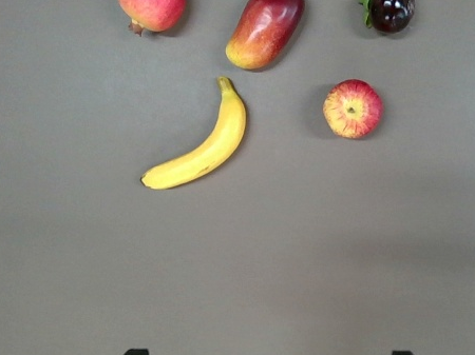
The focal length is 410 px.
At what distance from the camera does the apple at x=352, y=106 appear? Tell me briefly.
About 51.2 cm.
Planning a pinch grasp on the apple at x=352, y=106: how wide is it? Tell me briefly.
Looks like 7.1 cm.
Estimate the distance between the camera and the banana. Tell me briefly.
Around 56.4 cm.
